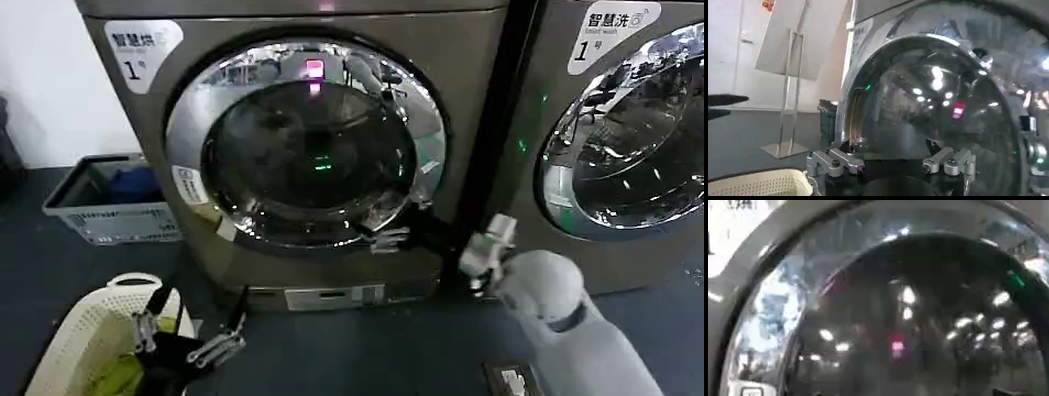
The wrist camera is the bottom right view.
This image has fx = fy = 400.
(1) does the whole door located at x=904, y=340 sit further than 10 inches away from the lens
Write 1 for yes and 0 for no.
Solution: 1
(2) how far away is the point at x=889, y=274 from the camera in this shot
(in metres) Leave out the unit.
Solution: 0.593
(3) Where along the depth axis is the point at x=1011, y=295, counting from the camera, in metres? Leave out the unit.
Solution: 0.620
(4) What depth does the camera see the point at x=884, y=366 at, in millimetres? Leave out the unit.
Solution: 584
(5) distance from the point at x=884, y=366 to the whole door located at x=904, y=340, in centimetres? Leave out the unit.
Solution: 5.0
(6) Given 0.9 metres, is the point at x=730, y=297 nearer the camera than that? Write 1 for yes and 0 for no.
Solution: 1
